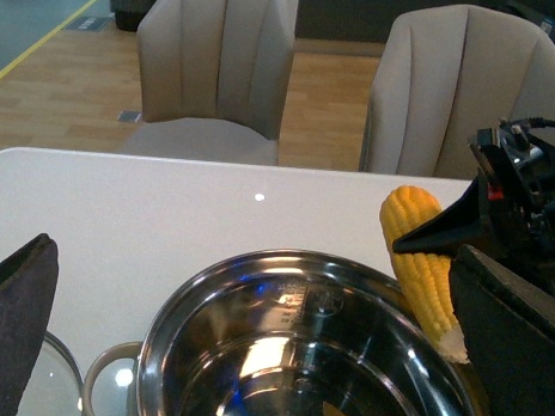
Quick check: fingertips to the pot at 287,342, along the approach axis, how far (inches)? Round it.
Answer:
approximately 8 in
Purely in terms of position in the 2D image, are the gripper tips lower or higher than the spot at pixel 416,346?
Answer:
higher
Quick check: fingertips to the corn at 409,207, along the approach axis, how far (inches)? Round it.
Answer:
approximately 8 in
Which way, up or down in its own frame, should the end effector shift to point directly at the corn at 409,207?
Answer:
down
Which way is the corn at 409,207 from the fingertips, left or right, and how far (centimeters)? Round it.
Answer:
right by 14 cm
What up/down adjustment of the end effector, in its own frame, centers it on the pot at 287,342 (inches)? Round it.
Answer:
down by 11 in
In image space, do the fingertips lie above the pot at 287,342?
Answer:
yes
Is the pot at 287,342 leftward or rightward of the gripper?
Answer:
right
